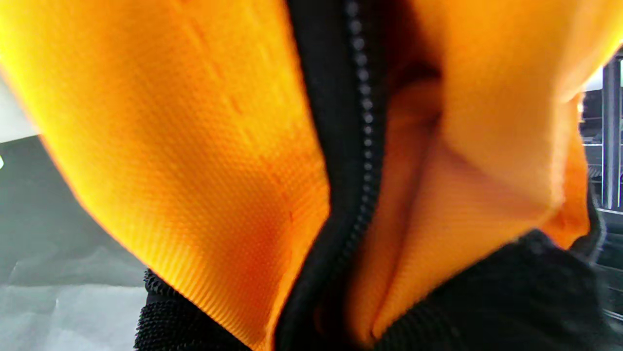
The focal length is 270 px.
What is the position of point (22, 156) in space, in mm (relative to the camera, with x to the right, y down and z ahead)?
(-470, -36, 433)

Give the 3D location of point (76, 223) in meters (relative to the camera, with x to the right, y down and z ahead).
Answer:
(-0.398, 0.078, 0.456)

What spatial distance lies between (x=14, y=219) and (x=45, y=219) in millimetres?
38

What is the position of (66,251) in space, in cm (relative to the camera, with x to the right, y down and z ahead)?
(-40.3, 12.4, 44.2)

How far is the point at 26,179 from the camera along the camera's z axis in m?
0.430

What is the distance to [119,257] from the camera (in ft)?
1.594

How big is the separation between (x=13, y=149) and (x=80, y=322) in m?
0.309

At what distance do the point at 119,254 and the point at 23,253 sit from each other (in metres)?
0.128

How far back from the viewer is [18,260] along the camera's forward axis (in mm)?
406

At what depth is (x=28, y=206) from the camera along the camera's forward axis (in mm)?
425

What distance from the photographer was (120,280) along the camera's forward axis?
0.484 meters

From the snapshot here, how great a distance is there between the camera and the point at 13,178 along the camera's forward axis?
422mm

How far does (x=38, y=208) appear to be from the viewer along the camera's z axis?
0.431m

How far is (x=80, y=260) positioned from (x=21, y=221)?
105mm

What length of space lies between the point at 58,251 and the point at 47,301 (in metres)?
0.078

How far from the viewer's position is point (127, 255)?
0.493 meters

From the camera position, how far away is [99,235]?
47.3 centimetres
